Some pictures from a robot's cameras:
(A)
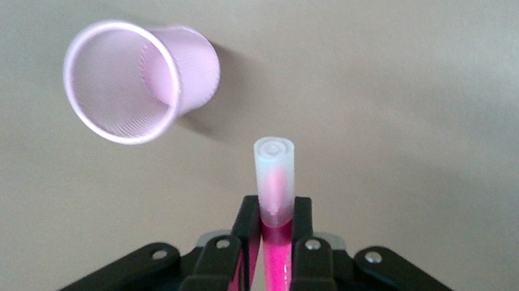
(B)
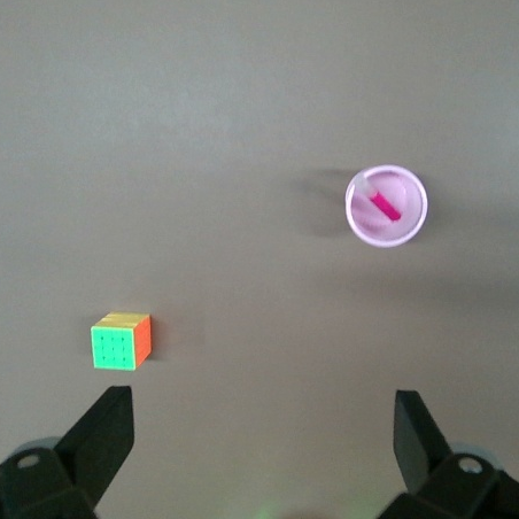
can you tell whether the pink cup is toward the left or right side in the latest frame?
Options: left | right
right

